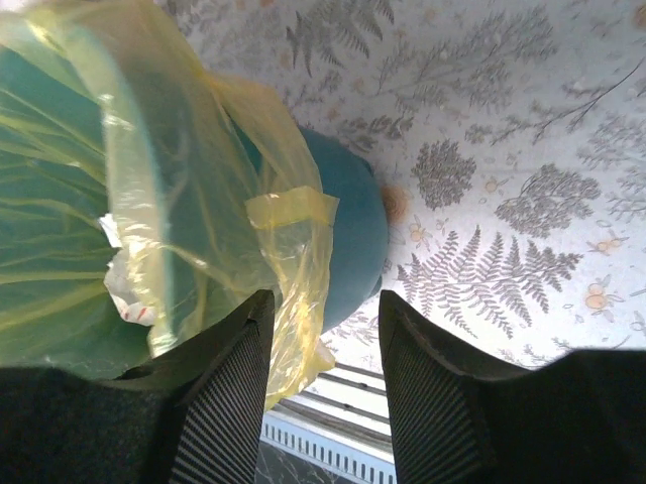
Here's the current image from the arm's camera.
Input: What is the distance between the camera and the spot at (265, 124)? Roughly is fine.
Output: Roughly 0.21 m.
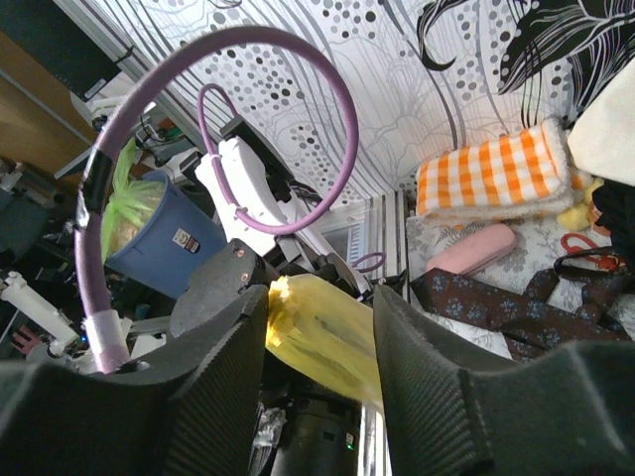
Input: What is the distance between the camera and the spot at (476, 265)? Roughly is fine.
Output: Roughly 0.66 m.
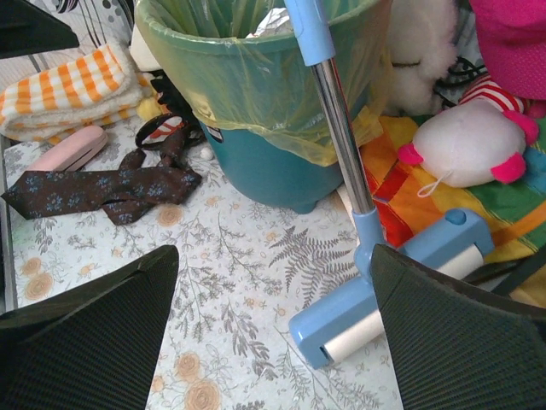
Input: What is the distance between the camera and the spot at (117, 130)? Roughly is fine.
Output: Roughly 0.65 m.
